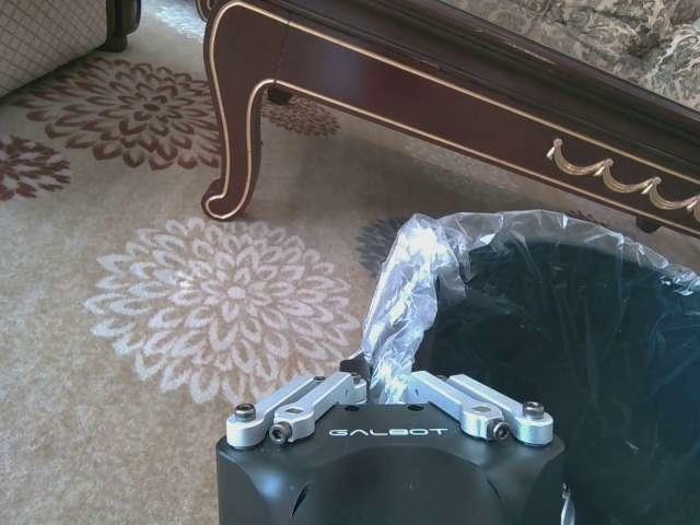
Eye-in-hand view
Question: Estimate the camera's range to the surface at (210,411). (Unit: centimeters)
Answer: 58.6 cm.

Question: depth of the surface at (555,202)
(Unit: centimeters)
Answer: 154.0 cm.

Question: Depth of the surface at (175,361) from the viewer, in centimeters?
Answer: 62.1 cm.

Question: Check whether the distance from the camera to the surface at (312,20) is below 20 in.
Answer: No.

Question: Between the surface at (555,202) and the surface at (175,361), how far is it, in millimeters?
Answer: 1398 mm.

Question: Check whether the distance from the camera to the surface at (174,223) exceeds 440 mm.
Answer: Yes.

